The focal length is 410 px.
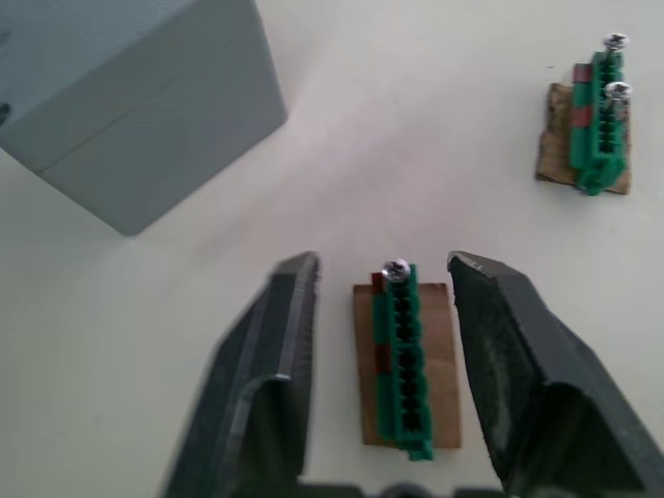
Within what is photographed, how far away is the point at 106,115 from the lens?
114 mm

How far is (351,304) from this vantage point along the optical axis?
133 millimetres

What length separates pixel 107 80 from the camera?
10.7 centimetres

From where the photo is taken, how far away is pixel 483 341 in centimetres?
7.7

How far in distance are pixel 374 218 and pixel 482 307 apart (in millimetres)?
71

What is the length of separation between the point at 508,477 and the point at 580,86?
142 mm

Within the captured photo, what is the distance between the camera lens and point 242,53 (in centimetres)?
12.8

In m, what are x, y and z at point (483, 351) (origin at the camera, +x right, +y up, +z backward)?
(0.029, -0.020, -0.077)

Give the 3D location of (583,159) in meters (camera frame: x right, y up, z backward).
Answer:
(0.087, 0.030, -0.140)

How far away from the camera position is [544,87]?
0.16 metres

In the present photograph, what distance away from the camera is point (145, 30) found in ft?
0.35

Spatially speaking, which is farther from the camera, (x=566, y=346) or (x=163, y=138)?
(x=163, y=138)

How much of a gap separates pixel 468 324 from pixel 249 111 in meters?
0.11

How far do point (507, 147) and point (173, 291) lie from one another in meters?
0.13

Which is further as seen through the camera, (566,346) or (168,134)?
(168,134)

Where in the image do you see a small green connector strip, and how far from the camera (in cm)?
[402, 357], 11.4 cm

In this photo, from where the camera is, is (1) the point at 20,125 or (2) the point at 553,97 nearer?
(1) the point at 20,125

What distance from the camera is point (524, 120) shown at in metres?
0.15
